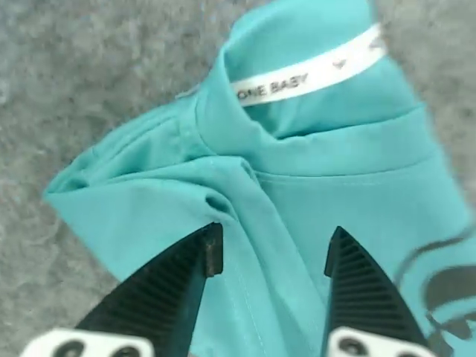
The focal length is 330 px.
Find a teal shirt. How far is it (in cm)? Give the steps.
Pixel: (320, 171)
Opposite edges: (54, 178), (454, 178)
Apparent span = 454 - 54 = 400 px
True span: about 15.7 cm
Distance from the camera = focal length * true span / apparent span = 330 * 15.7 / 400 = 13.0 cm
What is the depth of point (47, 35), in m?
0.123
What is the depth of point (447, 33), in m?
0.132
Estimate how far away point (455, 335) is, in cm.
16.7
